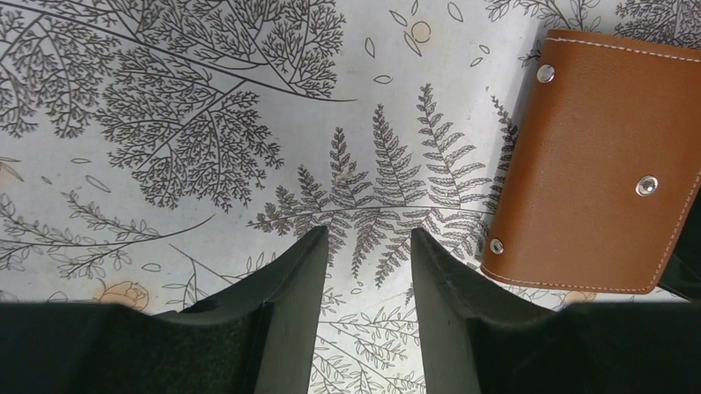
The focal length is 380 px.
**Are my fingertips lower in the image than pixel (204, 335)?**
No.

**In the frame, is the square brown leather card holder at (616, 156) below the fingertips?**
No.

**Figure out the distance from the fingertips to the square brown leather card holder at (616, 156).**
4 inches.

